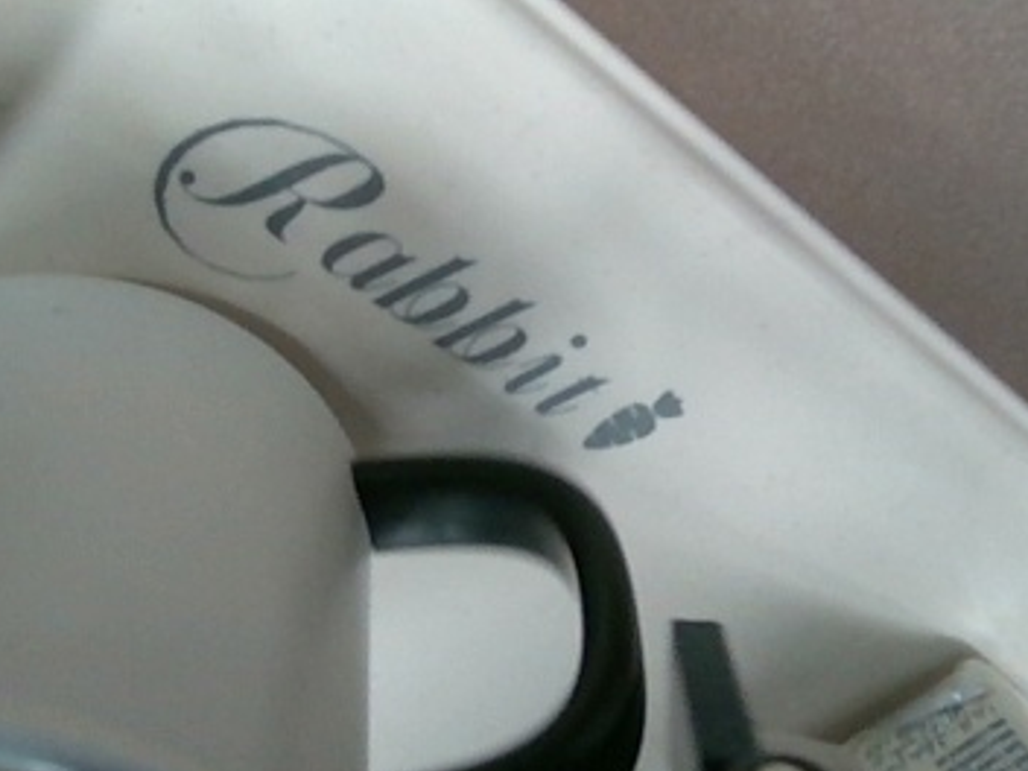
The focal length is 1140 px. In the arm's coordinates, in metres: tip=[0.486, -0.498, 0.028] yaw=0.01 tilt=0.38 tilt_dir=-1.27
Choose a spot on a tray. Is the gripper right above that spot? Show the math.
Tray: at (486, 100)
Spot straight below the gripper: (469, 580)
Offset right in the picture: about 0.006 m
Offset up in the picture: about 0.084 m
Picture right, in the arm's axes = (cos(yaw), sin(yaw)) = (cos(0.01), sin(0.01)) = (1.000, 0.010)
Picture up, in the arm's axes = (-sin(yaw), cos(yaw)) = (-0.010, 1.000)
Move = offset right * picture right + offset up * picture up = 0.006 * (1.000, 0.010) + 0.084 * (-0.010, 1.000) = (0.005, 0.084) m
Goal = tip + move = (0.486, -0.498) + (0.005, 0.084) = (0.491, -0.414) m
Length of the move = sqrt(0.005^2 + 0.084^2) = 0.084 m
Lined up (within 0.02 m)? 0.084 >= 0.02, so no
